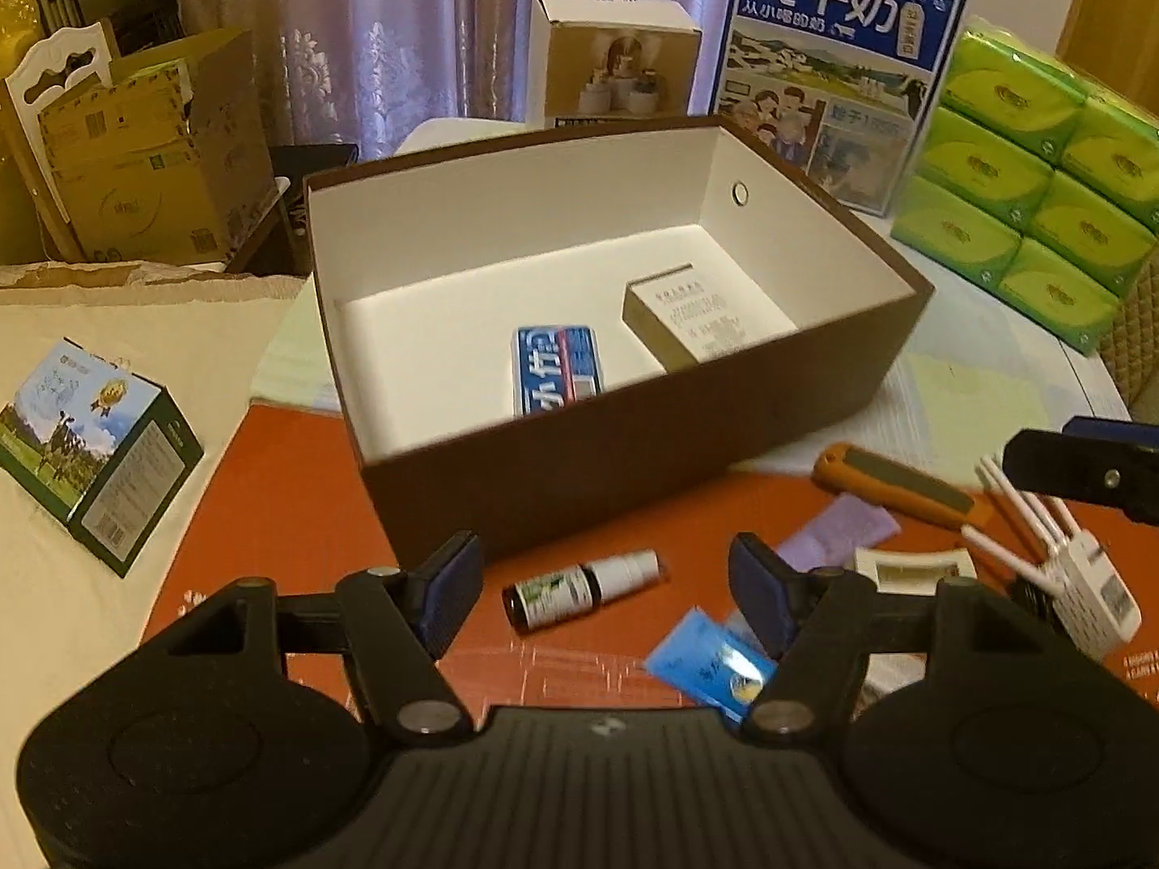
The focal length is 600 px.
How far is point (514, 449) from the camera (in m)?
0.248
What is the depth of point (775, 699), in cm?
6.3
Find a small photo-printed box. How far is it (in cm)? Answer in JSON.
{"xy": [615, 61], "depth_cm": 45.2}
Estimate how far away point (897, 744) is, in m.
0.051
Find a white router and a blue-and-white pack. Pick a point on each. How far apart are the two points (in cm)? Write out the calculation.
White router: pixel (1083, 587), depth ≈ 28.6 cm
Blue-and-white pack: pixel (556, 368), depth ≈ 37.2 cm
Difference across the image ≈ 36.8 cm
Depth difference = 37.2 - 28.6 = 8.6 cm
Distance = √(difference across the image² + depth difference²) = √(36.8² + 8.6²) = 37.8 cm
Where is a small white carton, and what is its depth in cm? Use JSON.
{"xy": [685, 317], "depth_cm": 41.0}
